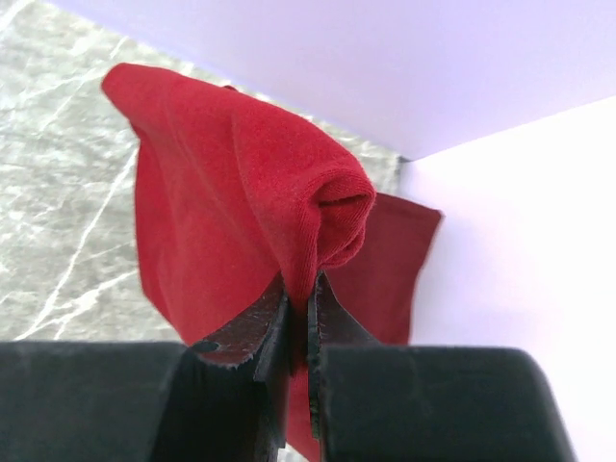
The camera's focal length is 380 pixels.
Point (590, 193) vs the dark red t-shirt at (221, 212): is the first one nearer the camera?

no

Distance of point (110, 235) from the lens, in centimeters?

37.1 centimeters

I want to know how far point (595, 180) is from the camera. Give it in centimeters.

37.9 centimeters

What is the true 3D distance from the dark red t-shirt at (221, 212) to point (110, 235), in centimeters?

26.5 centimeters

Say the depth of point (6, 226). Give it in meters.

0.329 meters

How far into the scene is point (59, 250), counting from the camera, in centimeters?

34.8 centimeters

